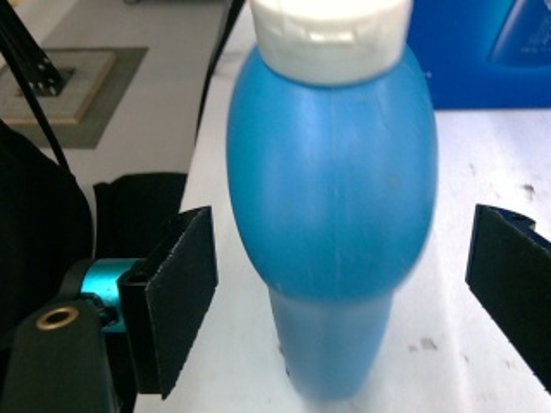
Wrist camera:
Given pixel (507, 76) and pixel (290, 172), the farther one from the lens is pixel (507, 76).
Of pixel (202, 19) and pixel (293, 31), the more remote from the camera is pixel (202, 19).
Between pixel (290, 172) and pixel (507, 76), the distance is 284 mm.
